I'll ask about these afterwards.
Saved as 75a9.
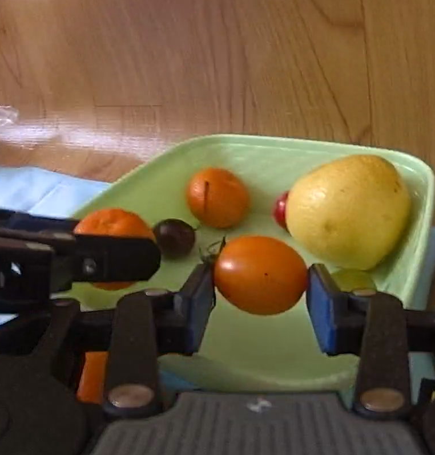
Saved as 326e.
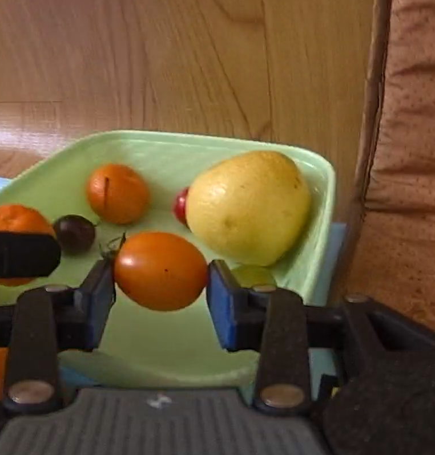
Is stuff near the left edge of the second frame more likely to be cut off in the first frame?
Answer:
no
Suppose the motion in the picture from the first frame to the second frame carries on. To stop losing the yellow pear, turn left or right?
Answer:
left
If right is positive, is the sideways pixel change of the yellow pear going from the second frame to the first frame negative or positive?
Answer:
positive
